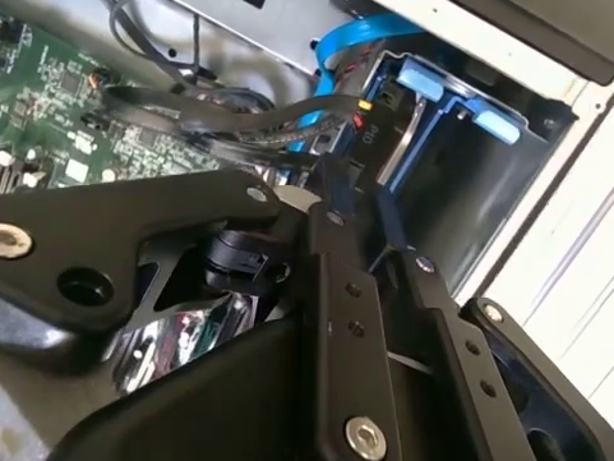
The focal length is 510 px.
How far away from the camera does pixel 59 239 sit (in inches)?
3.02

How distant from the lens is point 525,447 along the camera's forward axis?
0.074 metres

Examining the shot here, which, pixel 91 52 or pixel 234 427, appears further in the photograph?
pixel 91 52

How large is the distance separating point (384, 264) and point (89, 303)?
7.4 cm

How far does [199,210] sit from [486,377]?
0.201 ft

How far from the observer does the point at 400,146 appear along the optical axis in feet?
0.621

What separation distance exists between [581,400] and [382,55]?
0.124 meters

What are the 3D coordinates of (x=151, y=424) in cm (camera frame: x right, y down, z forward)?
(-1.9, 2.4, 6.3)

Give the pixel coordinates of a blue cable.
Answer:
(355, 36)

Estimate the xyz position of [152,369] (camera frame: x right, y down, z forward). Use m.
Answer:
(-0.113, 0.102, 0.380)

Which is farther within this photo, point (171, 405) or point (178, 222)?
point (178, 222)

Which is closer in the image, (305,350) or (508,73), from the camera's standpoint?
(305,350)

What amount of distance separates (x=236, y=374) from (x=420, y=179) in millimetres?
273

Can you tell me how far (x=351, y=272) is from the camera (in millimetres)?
101

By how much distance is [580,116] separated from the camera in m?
0.159

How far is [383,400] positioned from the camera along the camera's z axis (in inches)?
2.87

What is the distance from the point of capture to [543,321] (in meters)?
0.365

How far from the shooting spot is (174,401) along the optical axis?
6.7 cm
